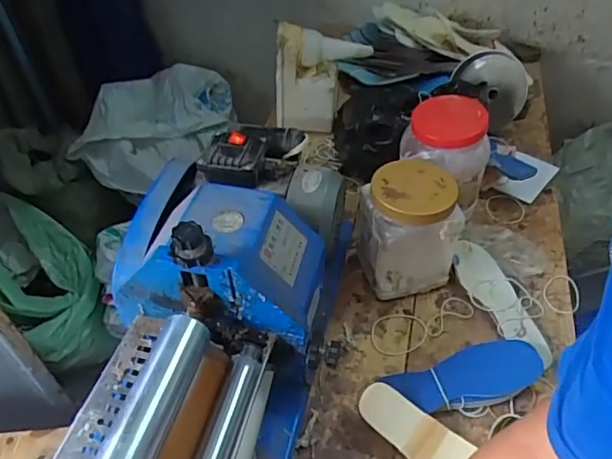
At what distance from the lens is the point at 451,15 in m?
1.305

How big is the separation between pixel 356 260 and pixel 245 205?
0.293 m

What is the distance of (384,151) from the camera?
3.062 ft

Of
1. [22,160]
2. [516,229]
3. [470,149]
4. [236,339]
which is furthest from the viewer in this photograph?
[22,160]

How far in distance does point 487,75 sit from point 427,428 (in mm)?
738

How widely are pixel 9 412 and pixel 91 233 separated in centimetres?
57.2

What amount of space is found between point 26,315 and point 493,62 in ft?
4.113

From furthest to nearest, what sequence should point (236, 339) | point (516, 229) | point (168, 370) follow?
point (516, 229)
point (236, 339)
point (168, 370)

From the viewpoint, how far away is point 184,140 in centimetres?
148.0

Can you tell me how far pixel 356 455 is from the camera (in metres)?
0.627

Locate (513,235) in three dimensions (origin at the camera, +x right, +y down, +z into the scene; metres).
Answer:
(0.353, 0.011, 0.882)

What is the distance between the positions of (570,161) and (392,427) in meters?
1.034

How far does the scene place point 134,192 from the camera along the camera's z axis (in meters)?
1.503

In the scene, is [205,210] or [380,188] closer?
[205,210]

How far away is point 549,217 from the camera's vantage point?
35.85 inches

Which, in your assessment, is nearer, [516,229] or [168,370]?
[168,370]

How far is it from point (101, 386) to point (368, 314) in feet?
1.254

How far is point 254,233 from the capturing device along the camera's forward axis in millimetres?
590

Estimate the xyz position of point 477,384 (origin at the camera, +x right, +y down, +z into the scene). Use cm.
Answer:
(22.0, 19.9, 65.9)

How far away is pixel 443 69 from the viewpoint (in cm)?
118.4

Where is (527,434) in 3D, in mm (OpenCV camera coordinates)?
(151, 139, 347)

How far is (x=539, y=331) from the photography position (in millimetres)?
732

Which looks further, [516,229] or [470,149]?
[516,229]
